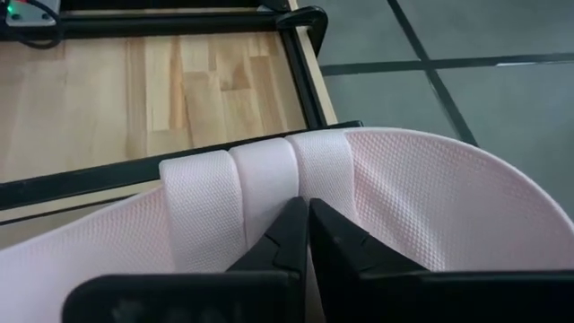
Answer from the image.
Along the viewing direction, how far away is the spot at (x=166, y=114)?
[a] 0.121 m
[b] 0.327 m
[c] 0.199 m
=> [b]
Along the viewing direction, how far away is the spot at (x=482, y=215)?
[a] 0.061 m
[b] 0.247 m
[c] 0.122 m
=> [c]
Along the viewing direction, how far away is the spot at (x=291, y=30)?
[a] 0.395 m
[b] 0.640 m
=> [a]
Along the viewing direction, how far away is the spot at (x=21, y=293)?
[a] 0.055 m
[b] 0.101 m
=> [b]
